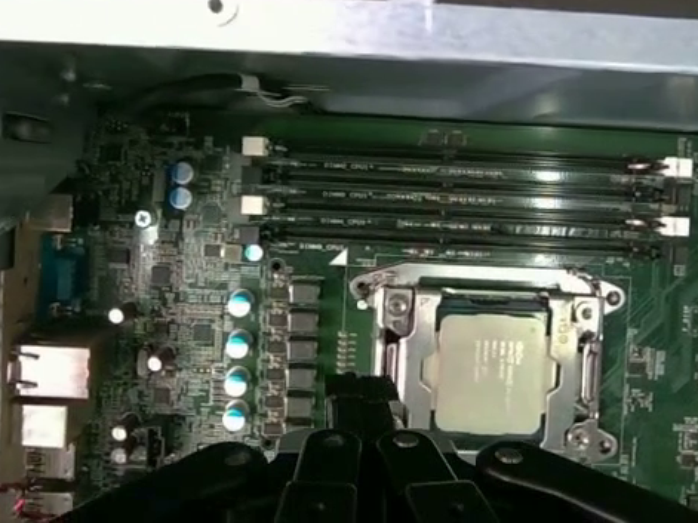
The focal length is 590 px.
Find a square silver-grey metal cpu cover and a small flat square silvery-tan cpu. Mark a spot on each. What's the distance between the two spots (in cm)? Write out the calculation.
Square silver-grey metal cpu cover: at (584, 362), depth ~ 21.3 cm
Small flat square silvery-tan cpu: at (486, 368), depth ~ 21.0 cm
Offset across the image ~ 3.7 cm
Depth offset = 21.3 - 21.0 = 0.3 cm
Distance = sqrt(offset across the image**2 + depth offset**2) = sqrt(3.7**2 + 0.3**2) = 3.7 cm
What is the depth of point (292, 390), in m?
0.215
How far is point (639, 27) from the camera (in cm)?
6.9
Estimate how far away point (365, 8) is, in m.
0.069
